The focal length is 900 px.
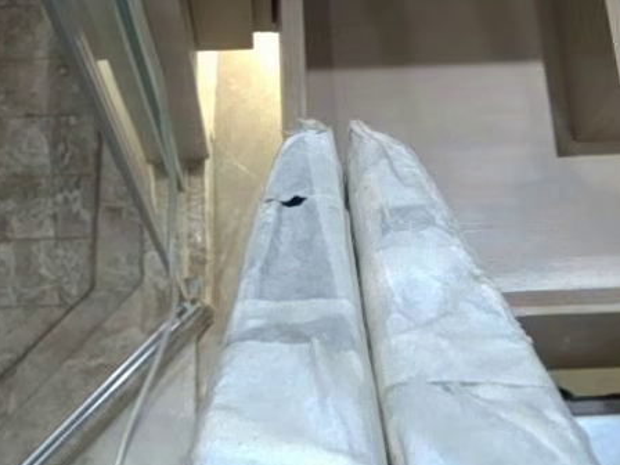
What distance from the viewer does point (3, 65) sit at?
1.024 m

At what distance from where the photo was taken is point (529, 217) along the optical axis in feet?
2.506

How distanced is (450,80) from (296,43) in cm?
19.5

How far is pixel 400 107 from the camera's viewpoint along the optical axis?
30.96 inches

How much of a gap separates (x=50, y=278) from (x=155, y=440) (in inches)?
8.05

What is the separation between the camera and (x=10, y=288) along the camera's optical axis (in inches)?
36.91

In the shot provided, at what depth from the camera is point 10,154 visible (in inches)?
39.09

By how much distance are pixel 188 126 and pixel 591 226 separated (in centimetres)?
39.8

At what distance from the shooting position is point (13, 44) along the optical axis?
40.70 inches

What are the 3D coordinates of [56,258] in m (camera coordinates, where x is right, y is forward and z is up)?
(-0.279, 0.957, -0.027)

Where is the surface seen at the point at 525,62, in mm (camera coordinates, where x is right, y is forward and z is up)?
(188, 810, 152)

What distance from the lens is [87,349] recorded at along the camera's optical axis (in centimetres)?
91.9

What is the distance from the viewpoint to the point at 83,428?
895 mm

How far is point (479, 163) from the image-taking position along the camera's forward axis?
30.56 inches

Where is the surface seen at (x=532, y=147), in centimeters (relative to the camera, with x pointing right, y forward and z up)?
(18.7, 78.5, 7.4)

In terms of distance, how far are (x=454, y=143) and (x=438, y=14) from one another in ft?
0.420
